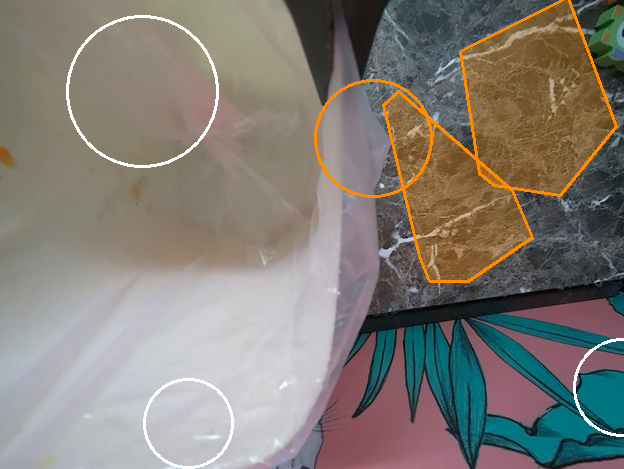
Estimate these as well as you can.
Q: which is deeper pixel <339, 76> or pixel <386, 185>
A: Pixel <386, 185>
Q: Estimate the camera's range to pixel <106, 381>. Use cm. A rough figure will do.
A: Approximately 14 cm
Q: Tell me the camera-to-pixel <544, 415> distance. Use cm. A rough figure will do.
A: Approximately 23 cm
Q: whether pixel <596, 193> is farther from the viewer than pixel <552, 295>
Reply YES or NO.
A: NO
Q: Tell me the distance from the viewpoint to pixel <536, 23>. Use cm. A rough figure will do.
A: Approximately 29 cm
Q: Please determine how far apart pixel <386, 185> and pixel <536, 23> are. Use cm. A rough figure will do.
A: Approximately 24 cm
